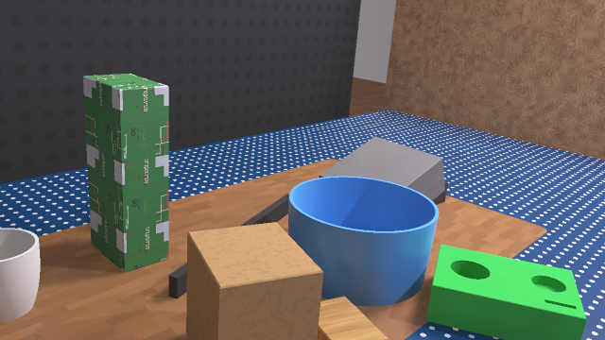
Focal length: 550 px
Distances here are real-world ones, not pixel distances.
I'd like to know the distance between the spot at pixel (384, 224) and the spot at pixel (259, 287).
25.4 cm
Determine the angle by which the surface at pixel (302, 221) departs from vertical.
2 deg
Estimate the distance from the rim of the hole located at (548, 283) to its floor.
0.8 cm
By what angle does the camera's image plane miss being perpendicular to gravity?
72 deg
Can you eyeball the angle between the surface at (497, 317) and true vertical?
0 deg
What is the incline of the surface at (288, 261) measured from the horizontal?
0 deg
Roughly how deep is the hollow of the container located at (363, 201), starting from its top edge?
6.2 cm
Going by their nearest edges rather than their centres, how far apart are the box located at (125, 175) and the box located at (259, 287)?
10.3 cm
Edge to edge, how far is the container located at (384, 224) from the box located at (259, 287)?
4.8 cm
